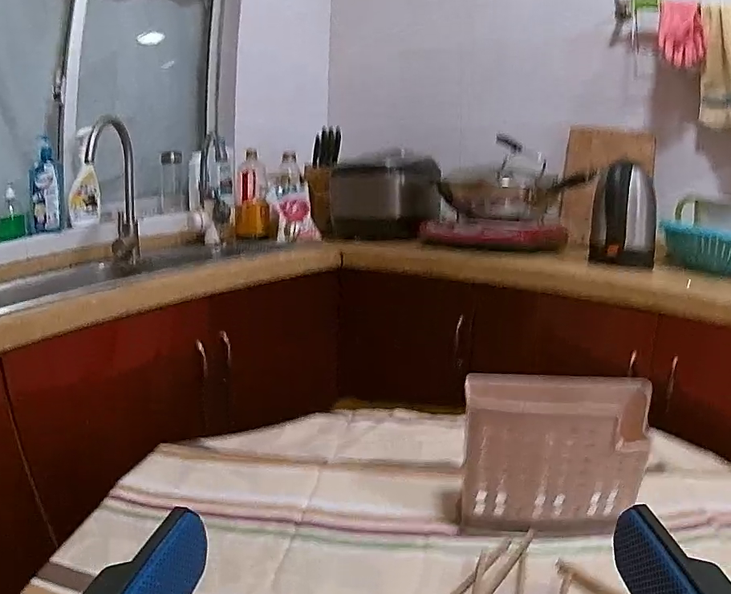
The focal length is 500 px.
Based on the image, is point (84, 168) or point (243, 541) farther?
point (84, 168)

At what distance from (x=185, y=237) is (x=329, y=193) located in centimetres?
45.7

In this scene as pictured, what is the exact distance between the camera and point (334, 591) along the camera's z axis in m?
0.363

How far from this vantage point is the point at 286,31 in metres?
1.640

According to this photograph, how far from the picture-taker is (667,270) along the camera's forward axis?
0.945 m

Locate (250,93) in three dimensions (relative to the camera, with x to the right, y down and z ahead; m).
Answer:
(-0.399, -0.706, 1.574)

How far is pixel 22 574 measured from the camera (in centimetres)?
58.6

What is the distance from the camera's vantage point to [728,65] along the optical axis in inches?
35.50

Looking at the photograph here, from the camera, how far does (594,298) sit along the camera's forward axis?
0.808 metres

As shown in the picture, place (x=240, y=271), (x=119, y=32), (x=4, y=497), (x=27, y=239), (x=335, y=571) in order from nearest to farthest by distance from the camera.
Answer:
(x=335, y=571)
(x=4, y=497)
(x=240, y=271)
(x=27, y=239)
(x=119, y=32)

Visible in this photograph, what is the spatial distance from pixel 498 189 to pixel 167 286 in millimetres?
739

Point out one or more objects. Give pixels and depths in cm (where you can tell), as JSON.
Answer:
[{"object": "kettle", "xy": [625, 213], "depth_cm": 88.7}, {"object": "sink", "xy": [91, 274]}, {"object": "striped tablecloth", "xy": [268, 498], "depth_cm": 50.0}]

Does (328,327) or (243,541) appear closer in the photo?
(243,541)

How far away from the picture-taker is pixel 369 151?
1.772 m

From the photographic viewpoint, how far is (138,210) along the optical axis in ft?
4.744

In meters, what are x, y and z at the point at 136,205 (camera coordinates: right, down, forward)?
(-0.725, -0.311, 1.442)

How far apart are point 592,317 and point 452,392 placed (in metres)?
0.355

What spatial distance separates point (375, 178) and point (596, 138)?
24.94 inches
